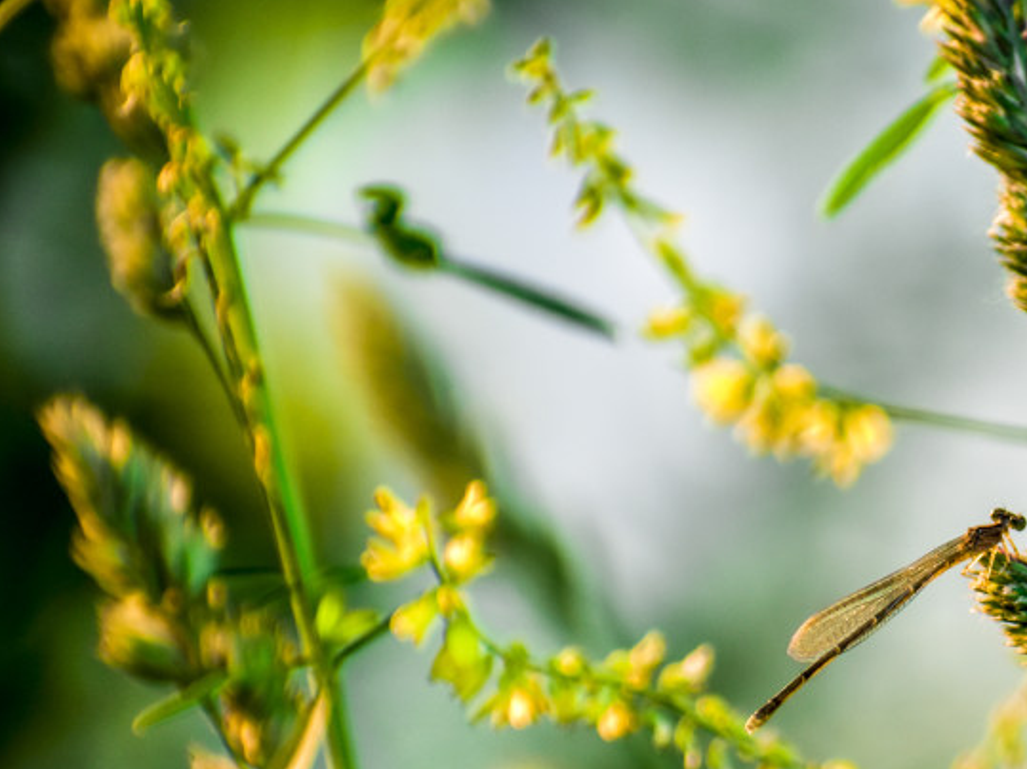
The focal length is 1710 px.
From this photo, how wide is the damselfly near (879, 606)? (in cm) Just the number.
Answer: 0.4
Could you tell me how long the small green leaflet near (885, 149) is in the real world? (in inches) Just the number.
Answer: 0.8
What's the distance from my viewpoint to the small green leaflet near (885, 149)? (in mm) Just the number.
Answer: 199
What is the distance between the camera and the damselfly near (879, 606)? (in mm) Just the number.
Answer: 171
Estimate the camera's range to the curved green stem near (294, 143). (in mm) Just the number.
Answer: 179
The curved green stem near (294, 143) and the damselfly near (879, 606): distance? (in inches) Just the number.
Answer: 3.1
